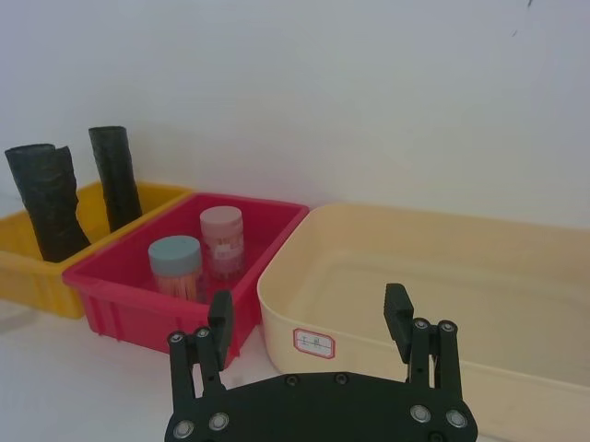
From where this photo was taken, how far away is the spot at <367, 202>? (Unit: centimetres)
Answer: about 46.6 centimetres
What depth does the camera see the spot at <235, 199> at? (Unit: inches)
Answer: about 19.8 inches
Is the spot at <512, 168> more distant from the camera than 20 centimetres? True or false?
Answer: true
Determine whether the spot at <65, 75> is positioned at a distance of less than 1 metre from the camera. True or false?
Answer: true
